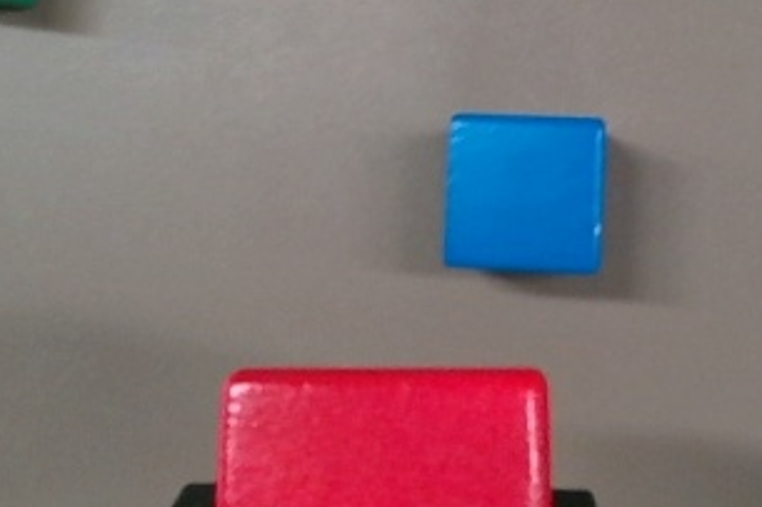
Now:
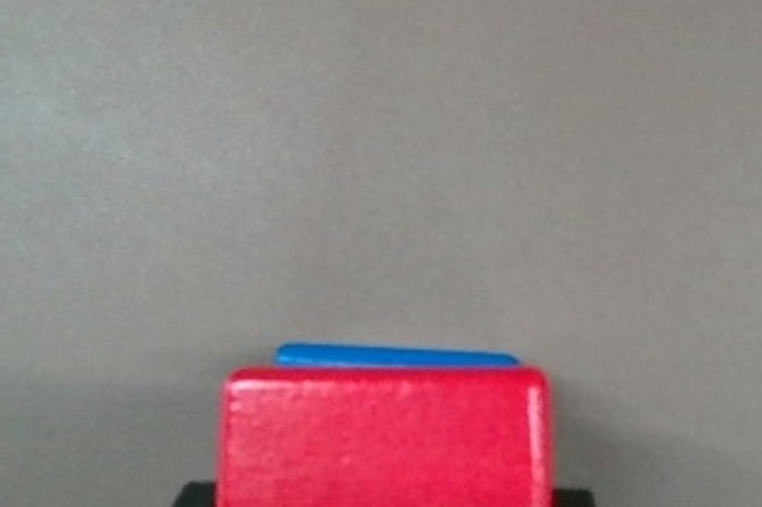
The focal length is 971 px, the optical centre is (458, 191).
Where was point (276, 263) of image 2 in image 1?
[441, 74]
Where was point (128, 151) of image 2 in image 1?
[339, 0]
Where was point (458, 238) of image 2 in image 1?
[567, 54]
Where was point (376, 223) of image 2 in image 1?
[509, 45]
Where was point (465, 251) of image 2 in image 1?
[572, 62]
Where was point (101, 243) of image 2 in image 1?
[323, 63]
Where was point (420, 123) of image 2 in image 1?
out of view
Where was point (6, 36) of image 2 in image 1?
out of view
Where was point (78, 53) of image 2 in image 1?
out of view
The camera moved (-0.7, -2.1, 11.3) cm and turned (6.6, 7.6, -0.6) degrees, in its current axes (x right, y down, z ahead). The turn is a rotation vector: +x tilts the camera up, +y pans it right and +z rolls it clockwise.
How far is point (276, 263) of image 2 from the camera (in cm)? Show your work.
In image 1: (441, 74)
Lens distortion: small
With the camera's turn undone = (441, 74) rotated by (-6.6, -7.6, 0.6) degrees = (312, 185)
Parallax in y = 185 - 263 = -78 px
Pixels from centre = 185 - 191 = -6 px
Depth = (focal length · move down - pixels from centre · move ahead) / parallax = (971 · (-2.1) - (-6) · 11.3) / (-78) = (-2039.1 - (-67.8)) / (-78) = -1971.3 / (-78) = 25.3 cm
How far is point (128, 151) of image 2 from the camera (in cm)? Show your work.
In image 1: (339, 0)
Lens distortion: small
With the camera's turn undone = (339, 0) rotated by (-6.6, -7.6, 0.6) degrees = (210, 109)
Parallax in x = 210 - 128 = 82 px
Pixels from centre = 210 - 458 = -248 px
Depth = (focal length · move right - pixels from centre · move ahead) / parallax = (971 · (-0.7) - (-248) · 11.3) / 82 = (-679.7 - (-2802.4)) / 82 = 2122.7 / 82 = 25.9 cm
